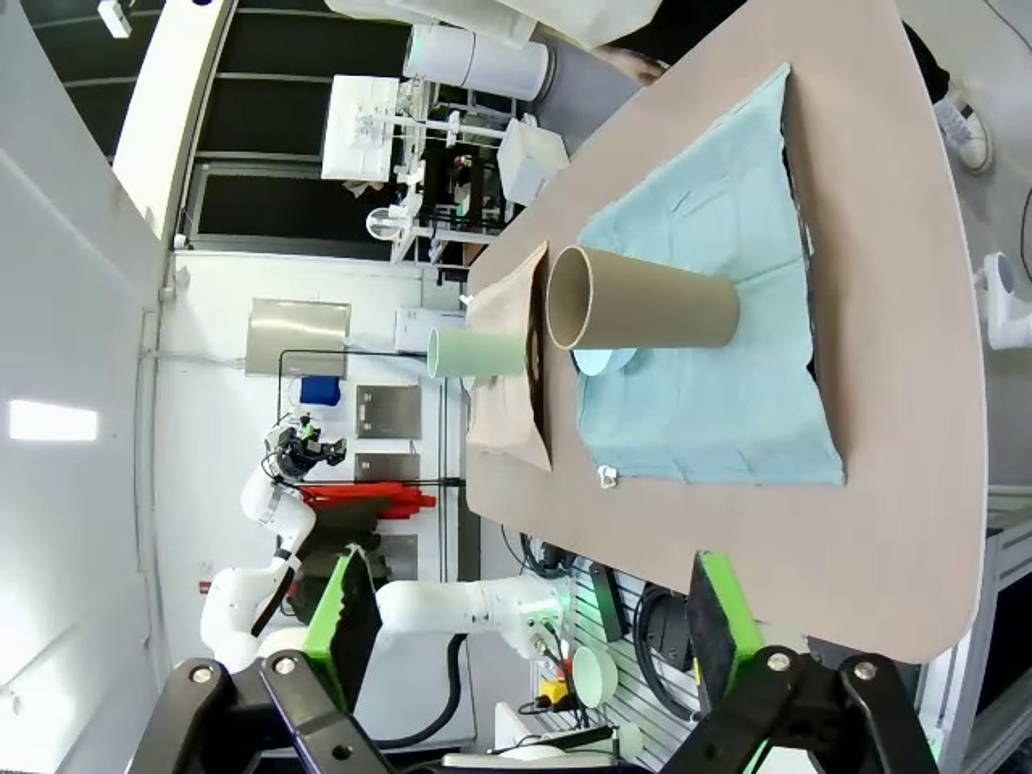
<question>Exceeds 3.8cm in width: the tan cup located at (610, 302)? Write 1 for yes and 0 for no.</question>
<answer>1</answer>
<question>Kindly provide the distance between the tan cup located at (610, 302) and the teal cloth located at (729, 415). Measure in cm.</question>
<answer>15.3cm or so.</answer>
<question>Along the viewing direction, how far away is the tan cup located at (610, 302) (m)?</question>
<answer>Around 0.432m.</answer>
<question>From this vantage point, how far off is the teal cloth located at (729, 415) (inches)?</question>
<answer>Around 19.2in.</answer>
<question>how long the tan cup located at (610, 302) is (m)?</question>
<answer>About 0.169m, I think.</answer>
